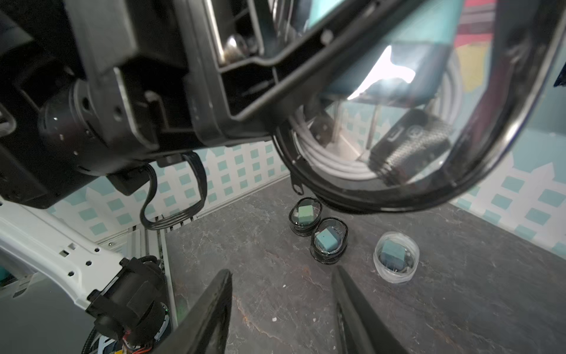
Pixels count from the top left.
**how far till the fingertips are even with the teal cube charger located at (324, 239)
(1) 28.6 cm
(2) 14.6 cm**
1

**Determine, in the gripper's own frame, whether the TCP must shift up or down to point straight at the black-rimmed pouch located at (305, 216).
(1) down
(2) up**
1

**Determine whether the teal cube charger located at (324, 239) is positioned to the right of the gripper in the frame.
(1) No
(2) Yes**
2

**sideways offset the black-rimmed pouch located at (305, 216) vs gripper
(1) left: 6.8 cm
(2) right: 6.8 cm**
2

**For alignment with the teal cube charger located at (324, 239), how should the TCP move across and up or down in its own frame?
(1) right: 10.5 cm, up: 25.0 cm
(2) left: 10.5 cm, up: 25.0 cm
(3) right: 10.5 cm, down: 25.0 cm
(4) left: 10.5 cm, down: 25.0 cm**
3

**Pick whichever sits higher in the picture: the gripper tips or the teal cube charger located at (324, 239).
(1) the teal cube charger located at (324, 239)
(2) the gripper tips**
1

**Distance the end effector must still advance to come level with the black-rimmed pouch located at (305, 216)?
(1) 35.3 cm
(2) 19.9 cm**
1

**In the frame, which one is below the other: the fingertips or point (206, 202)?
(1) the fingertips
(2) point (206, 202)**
1

